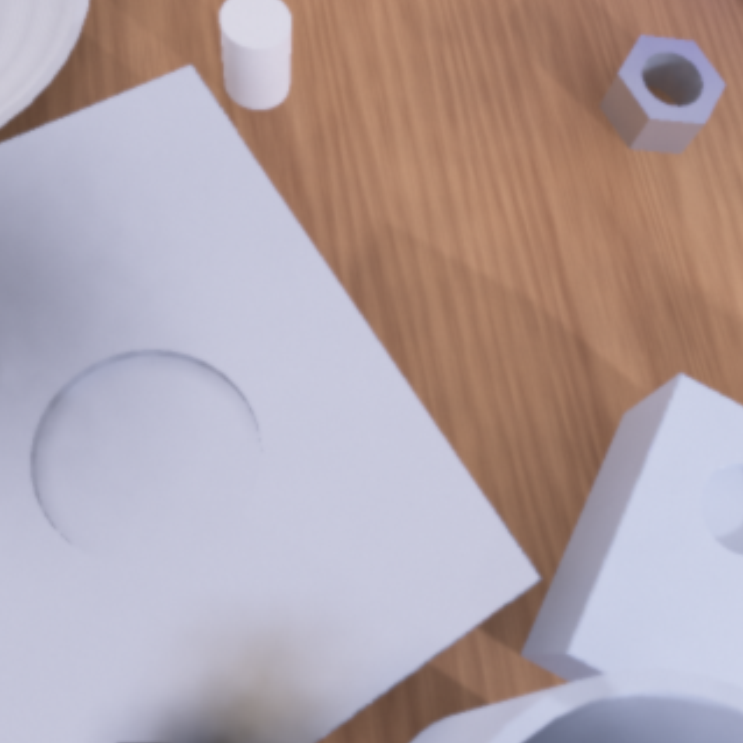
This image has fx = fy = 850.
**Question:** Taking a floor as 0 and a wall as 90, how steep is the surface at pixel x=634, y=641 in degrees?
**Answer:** 0°

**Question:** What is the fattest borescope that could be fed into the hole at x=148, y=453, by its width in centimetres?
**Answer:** 5.2 cm

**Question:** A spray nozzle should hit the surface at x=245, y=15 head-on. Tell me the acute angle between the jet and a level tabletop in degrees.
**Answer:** 90°

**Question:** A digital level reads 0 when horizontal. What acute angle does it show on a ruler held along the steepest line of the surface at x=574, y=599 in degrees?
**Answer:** 90°

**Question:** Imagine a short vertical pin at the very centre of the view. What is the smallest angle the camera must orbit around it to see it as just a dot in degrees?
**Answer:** 21°

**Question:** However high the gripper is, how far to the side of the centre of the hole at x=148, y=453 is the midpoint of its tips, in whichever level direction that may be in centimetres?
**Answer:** 8.6 cm

